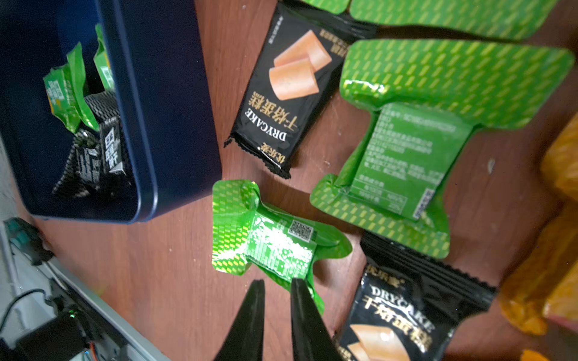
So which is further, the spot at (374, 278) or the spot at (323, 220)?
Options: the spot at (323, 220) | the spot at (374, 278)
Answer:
the spot at (323, 220)
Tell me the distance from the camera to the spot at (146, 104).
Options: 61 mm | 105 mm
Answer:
105 mm
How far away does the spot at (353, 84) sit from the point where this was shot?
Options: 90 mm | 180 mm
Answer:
90 mm
